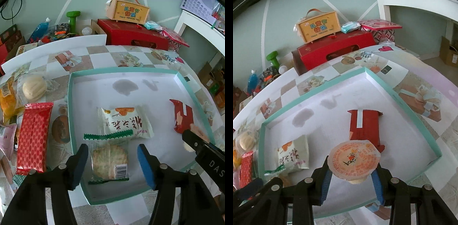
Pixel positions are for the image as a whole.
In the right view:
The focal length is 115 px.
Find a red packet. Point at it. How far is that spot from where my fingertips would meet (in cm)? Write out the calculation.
Where the fingertips would meet: pixel (351, 160), depth ≈ 12.9 cm
Red packet: pixel (365, 126), depth ≈ 16.2 cm
Forward = object depth − fingertip depth = 16.2 − 12.9 = 3.3 cm
Right of the fingertips ≈ 2.0 cm
Down from the fingertips ≈ -4.0 cm
Distance = √(forward² + right² + down²) = √(3.3² + 2.0² + (-4.0)²) = 5.6 cm
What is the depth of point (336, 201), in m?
0.144
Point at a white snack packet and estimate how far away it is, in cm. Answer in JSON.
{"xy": [293, 155], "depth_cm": 17.1}
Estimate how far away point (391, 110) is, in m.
0.196
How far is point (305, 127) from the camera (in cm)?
22.2
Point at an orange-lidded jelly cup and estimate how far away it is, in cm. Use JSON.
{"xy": [355, 160], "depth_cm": 10.5}
